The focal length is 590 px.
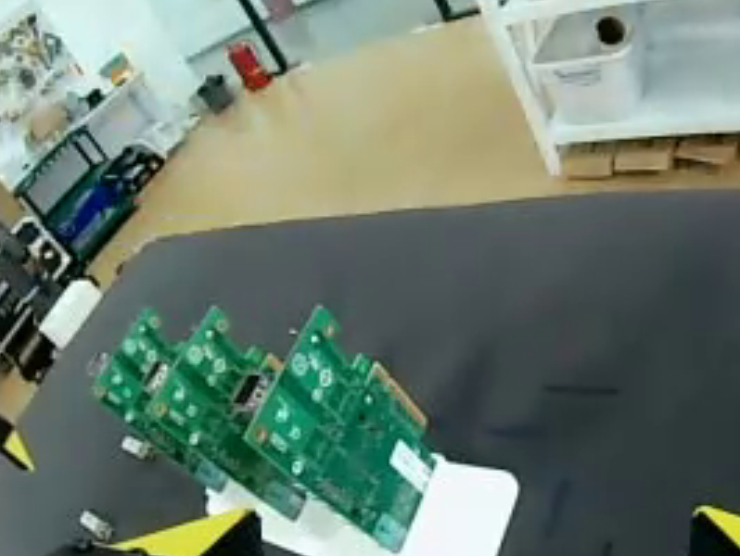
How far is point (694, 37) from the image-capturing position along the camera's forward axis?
1626mm

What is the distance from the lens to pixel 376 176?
2355 mm

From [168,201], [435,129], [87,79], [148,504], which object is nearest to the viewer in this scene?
[148,504]

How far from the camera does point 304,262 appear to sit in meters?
0.58

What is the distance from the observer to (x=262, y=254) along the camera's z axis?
645 mm

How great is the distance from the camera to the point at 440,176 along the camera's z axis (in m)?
2.11

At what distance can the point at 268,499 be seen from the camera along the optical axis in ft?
1.00

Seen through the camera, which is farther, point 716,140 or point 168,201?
point 168,201

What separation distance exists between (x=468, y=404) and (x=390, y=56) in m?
3.43

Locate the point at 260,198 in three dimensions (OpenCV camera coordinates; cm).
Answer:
(-53.8, -38.1, 280.1)

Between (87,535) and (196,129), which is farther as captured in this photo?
(196,129)

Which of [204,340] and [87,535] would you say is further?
[87,535]

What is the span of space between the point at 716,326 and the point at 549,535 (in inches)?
6.09

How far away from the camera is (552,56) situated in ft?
4.92

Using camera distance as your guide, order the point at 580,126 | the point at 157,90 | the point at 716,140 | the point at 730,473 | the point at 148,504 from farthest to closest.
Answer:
the point at 157,90
the point at 580,126
the point at 716,140
the point at 148,504
the point at 730,473

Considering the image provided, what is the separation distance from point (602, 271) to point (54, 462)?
0.61 m

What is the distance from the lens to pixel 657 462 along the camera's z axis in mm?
260

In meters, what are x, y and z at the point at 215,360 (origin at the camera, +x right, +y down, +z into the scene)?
(-0.078, 0.040, 0.286)

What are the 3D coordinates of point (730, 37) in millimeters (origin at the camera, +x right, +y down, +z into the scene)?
(1120, -816, 1532)

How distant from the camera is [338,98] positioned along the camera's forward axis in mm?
3342

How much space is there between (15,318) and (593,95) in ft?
10.46

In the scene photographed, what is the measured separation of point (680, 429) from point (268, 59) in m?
4.82

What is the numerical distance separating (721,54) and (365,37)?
290.7cm
